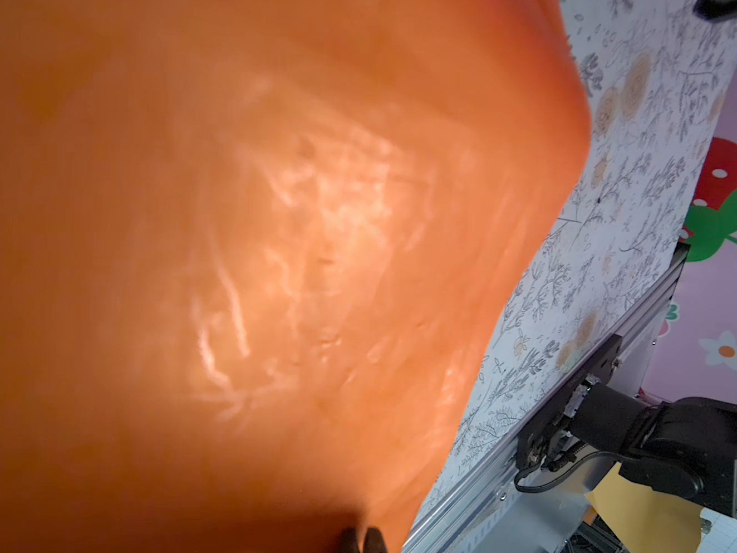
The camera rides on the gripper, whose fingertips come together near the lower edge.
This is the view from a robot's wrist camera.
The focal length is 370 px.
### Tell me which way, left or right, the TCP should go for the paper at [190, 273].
Left.

